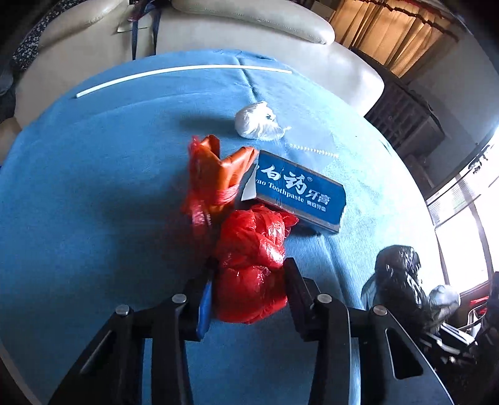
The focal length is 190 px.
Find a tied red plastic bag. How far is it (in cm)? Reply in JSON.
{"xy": [252, 265], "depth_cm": 10.7}
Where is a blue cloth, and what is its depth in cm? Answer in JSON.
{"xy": [93, 202], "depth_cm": 13.0}
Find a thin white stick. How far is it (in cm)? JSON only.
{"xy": [180, 68], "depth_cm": 29.6}
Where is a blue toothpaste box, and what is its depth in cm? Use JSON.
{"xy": [299, 193], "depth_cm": 15.4}
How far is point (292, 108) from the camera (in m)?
0.316
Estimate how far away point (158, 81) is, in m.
0.252
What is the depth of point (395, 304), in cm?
11.0
